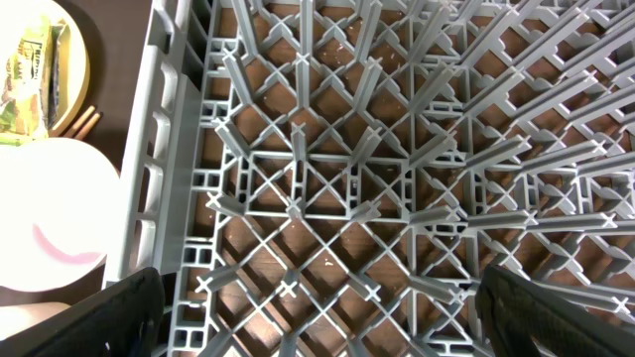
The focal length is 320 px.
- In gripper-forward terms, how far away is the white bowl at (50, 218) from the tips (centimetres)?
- 17.1 cm.
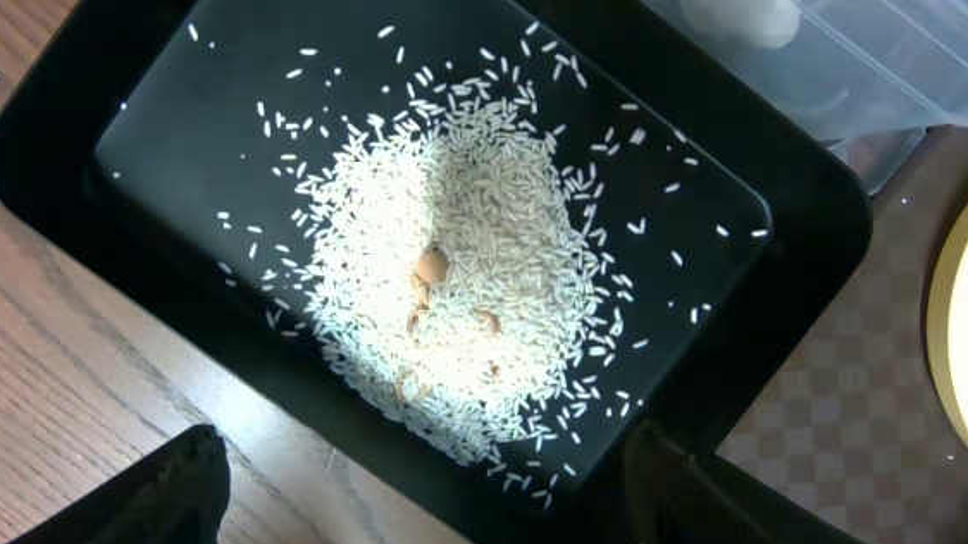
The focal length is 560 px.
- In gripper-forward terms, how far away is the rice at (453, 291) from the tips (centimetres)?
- 12.8 cm.
